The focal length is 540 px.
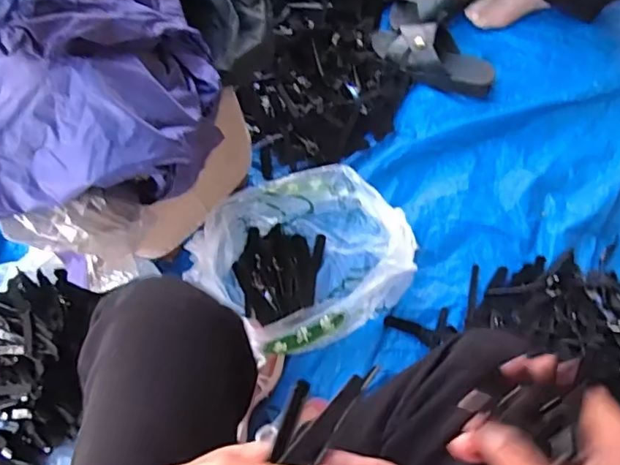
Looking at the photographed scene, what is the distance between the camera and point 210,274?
760mm

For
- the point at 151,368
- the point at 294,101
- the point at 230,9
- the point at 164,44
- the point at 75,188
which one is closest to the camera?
the point at 151,368

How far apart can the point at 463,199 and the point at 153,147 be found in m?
0.522

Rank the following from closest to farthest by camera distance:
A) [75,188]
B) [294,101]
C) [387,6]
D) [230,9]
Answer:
[75,188] → [230,9] → [294,101] → [387,6]

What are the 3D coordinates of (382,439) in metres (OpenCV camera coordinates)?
(0.064, 0.182, 0.463)

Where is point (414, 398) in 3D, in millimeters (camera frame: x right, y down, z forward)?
(90, 144, 456)

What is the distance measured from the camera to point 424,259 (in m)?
0.867

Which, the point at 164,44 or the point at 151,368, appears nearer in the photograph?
the point at 151,368

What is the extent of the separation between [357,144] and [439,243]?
23.4cm

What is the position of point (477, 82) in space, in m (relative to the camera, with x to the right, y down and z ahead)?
(0.292, -0.259, 0.947)

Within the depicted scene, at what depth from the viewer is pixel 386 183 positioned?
0.907 meters

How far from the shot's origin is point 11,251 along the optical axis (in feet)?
2.885

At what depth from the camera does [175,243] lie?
2.683 feet

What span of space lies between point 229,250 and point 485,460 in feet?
1.920

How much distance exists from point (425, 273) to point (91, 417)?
1.976 feet

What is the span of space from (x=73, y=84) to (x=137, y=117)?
0.065 metres

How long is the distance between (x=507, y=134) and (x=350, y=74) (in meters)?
0.293

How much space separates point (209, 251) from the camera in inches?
30.81

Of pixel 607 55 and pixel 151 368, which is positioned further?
pixel 607 55

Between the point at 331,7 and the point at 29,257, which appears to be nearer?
the point at 29,257

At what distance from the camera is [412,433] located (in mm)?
442

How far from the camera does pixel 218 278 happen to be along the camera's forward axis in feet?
2.548

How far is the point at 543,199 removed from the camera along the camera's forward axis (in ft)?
2.864
